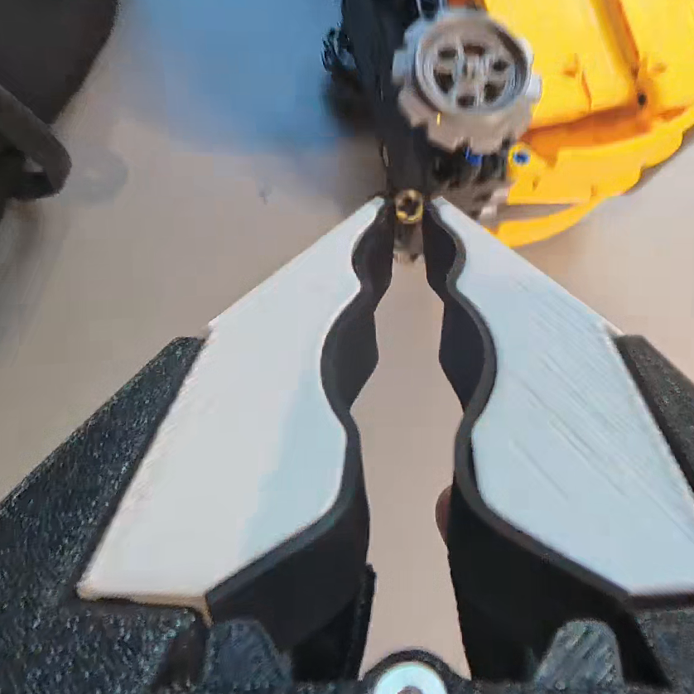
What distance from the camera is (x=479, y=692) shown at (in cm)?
5.5

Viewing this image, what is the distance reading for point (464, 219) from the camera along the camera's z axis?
0.122 meters

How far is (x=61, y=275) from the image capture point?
282mm

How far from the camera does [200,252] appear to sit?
0.285m

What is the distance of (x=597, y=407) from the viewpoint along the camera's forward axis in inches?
3.24

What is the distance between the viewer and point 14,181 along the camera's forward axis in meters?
0.281

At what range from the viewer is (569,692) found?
0.054 metres

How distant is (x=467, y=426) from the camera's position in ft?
0.269

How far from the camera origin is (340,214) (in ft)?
0.947
